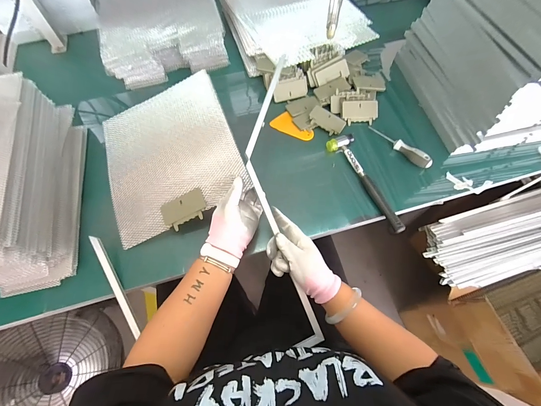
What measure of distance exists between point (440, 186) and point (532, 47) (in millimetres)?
328

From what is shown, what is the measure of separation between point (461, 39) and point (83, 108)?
1.204m

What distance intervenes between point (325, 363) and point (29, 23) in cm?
105.2

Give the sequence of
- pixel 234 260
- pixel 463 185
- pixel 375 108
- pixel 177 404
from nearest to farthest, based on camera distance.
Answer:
1. pixel 177 404
2. pixel 234 260
3. pixel 463 185
4. pixel 375 108

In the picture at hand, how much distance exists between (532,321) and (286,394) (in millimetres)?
941

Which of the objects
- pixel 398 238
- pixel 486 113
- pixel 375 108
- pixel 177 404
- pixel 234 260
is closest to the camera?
pixel 177 404

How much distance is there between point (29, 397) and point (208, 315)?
74.4cm

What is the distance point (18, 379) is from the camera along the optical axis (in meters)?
0.757

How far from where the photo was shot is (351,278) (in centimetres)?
122.1

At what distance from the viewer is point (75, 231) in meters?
0.496

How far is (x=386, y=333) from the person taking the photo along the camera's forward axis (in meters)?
0.396

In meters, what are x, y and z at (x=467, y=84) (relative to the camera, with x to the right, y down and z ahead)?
(0.387, -0.232, 0.520)

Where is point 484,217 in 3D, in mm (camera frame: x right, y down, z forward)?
(557, 38, 688)

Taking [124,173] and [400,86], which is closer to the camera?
[124,173]

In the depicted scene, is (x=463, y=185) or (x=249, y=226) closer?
(x=249, y=226)

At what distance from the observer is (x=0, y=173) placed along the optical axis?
1.268 ft

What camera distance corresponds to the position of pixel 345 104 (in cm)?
63.6

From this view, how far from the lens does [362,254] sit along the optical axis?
122.1 cm

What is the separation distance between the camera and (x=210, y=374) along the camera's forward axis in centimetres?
30.4

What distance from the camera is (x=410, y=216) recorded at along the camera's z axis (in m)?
1.100

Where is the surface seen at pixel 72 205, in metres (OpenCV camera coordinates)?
(-0.379, 0.004, 0.507)

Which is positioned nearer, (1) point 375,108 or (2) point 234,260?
(2) point 234,260

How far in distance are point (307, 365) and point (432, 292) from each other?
0.998 meters
